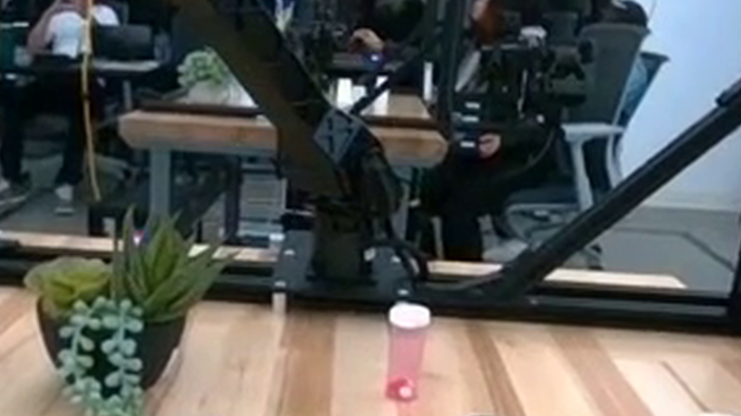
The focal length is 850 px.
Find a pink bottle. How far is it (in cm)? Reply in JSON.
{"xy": [412, 317], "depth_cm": 58.6}
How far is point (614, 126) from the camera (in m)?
2.500
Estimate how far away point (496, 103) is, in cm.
246.6
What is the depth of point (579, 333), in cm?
73.5
